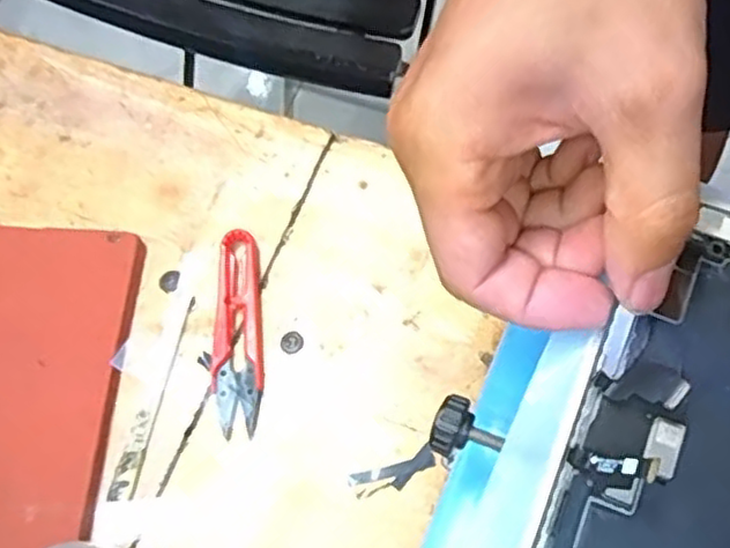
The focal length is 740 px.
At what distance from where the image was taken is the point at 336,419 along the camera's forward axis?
35.2cm

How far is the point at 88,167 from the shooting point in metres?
0.418

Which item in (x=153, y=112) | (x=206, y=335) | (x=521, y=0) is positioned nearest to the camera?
(x=521, y=0)

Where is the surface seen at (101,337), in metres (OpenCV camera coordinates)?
(-0.127, 0.031, 0.371)

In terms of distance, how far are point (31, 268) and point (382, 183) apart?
182mm

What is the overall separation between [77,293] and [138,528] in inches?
4.72

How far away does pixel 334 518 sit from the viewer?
1.093 ft

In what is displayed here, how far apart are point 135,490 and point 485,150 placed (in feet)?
0.794

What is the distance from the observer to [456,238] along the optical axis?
20.1 centimetres

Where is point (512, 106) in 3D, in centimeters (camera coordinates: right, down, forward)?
(3.7, -4.2, 18.4)

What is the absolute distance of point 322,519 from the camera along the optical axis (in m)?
0.333

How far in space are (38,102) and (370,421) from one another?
262mm

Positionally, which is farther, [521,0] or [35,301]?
[35,301]

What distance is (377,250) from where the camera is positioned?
38.5 cm

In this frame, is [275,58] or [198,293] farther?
[275,58]

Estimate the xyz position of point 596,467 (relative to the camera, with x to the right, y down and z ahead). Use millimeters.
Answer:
(62, 52, 193)

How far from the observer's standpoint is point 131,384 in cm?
36.3

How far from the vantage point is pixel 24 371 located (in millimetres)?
365

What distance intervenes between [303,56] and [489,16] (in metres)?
0.593

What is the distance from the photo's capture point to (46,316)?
1.231 ft

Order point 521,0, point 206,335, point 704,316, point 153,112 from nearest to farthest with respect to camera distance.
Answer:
point 521,0 → point 704,316 → point 206,335 → point 153,112

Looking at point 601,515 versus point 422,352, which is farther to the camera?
point 422,352

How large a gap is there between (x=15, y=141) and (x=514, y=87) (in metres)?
0.335
